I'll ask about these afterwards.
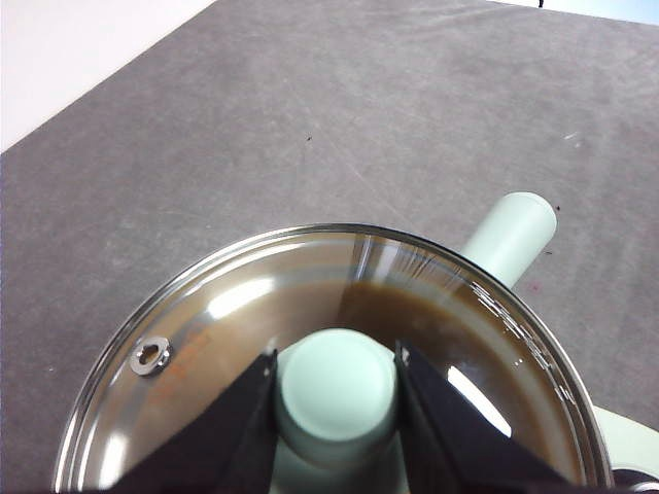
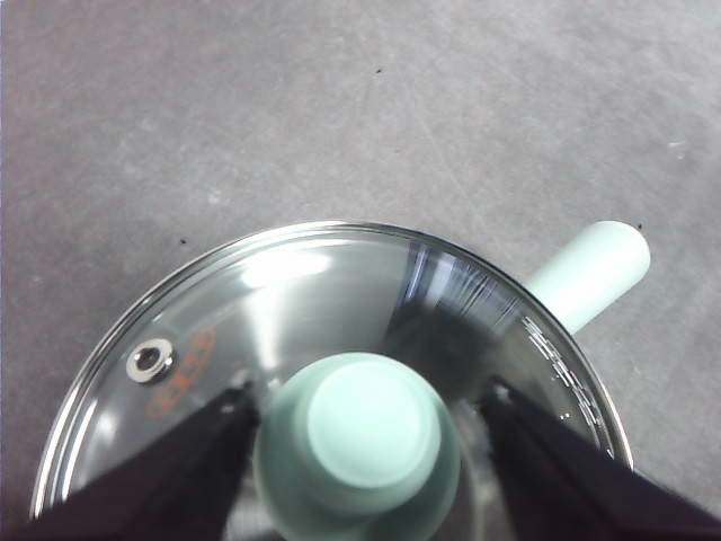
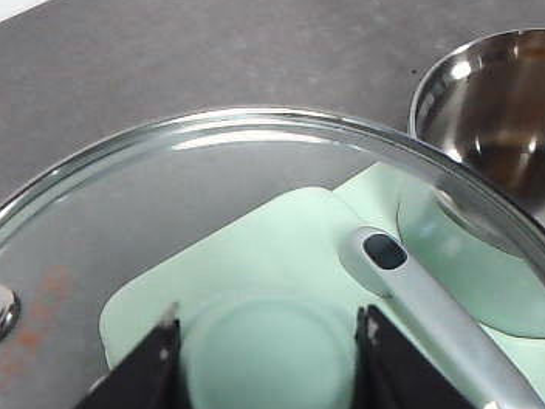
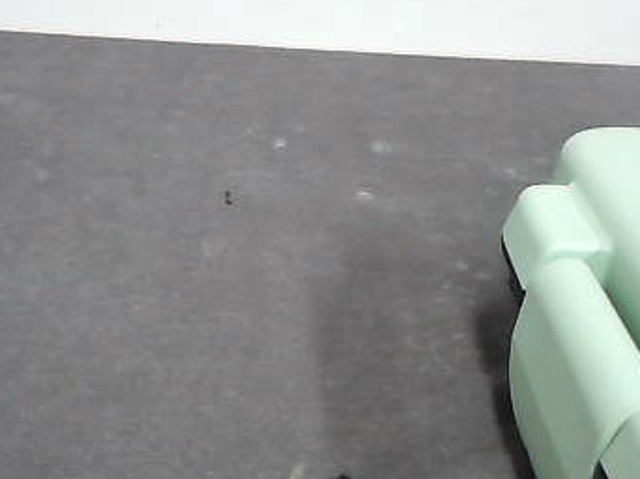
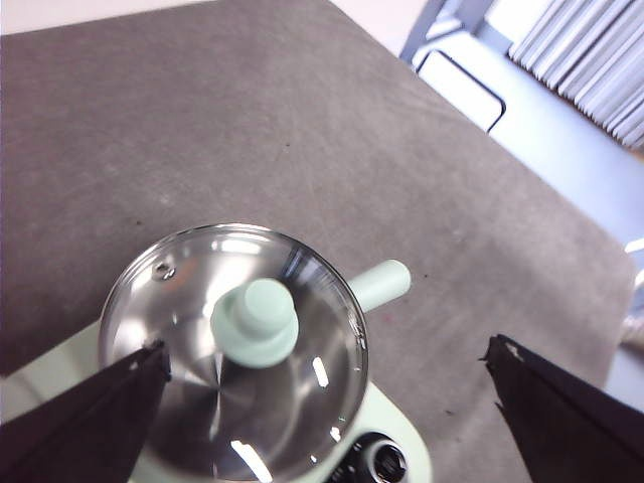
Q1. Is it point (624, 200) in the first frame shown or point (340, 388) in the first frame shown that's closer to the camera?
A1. Point (340, 388) in the first frame shown.

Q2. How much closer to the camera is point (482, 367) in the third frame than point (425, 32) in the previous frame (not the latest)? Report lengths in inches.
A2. 15.0 in.

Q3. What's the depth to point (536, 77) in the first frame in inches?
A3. Around 20.8 in.

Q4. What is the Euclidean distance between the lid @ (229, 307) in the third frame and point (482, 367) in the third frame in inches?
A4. Around 9.5 in.

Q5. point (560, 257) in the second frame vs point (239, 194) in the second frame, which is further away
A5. Point (239, 194) in the second frame.

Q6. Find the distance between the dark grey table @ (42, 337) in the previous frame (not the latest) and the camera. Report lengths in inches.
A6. Around 13.3 in.

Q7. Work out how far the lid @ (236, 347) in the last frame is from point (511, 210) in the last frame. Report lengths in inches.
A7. Around 22.6 in.

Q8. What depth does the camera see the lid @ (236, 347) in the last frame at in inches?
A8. Around 9.5 in.

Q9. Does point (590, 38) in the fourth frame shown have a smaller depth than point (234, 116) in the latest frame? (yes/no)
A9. No.

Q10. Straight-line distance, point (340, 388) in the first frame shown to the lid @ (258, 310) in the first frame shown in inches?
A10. Around 3.0 in.

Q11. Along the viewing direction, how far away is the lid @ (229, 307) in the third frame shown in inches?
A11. Around 4.3 in.

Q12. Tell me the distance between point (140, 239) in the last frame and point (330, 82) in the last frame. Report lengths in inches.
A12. Around 16.5 in.

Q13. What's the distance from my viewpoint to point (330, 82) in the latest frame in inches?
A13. Around 28.4 in.

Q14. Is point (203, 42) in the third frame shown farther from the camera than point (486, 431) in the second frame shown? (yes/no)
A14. Yes.

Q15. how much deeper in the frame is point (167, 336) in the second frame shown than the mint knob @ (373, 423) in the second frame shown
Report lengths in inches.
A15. Around 1.8 in.

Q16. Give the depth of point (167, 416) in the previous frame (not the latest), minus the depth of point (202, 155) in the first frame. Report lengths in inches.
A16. -6.6 in.

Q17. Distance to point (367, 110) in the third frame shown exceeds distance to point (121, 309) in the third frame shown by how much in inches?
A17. Around 15.9 in.

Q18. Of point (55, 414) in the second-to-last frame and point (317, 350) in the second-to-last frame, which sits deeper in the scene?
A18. Point (317, 350) in the second-to-last frame.

